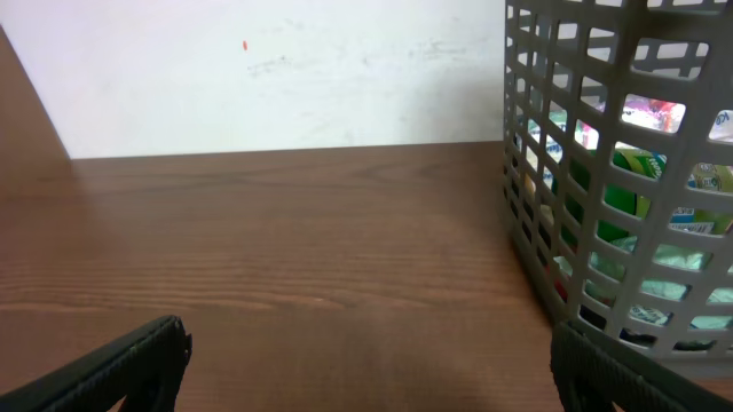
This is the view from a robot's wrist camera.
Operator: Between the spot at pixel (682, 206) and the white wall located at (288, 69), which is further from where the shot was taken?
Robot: the white wall located at (288, 69)
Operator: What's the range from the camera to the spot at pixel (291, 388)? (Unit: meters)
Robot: about 0.264 meters
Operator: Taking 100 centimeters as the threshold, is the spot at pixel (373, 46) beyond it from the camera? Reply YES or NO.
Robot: NO
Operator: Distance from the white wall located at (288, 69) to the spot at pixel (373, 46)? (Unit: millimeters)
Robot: about 134 millimeters
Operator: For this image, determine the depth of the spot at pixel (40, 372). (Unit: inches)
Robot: about 11.3 inches
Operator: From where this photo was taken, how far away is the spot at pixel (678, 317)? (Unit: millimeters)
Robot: about 205 millimeters
